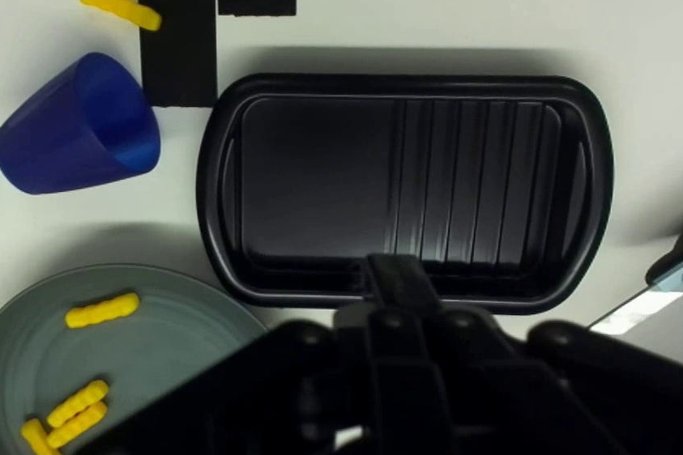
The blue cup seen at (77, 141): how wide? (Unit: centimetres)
6.5 cm wide.
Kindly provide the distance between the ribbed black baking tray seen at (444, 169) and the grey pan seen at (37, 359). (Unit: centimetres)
Straight line: 32.7 cm.
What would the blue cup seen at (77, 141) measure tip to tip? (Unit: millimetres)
My estimate is 99 mm.
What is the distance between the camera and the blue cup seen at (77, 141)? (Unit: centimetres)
33.3 cm from the camera.
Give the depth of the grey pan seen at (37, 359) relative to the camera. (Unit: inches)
17.6 in from the camera.
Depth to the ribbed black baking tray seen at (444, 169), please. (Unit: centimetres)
Depth: 39.6 cm.
